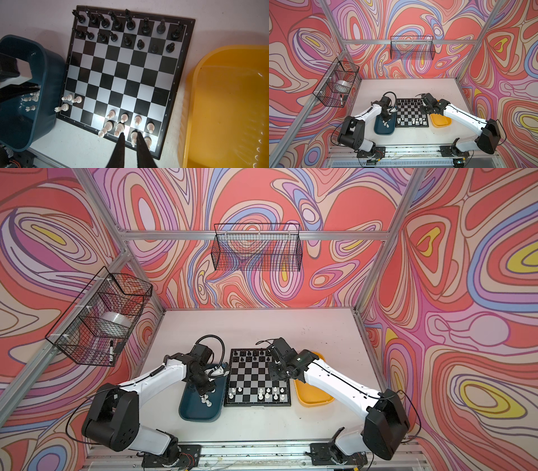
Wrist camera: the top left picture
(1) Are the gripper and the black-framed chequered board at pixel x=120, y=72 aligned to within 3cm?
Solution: yep
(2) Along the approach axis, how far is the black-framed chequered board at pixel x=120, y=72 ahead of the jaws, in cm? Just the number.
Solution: 14.4
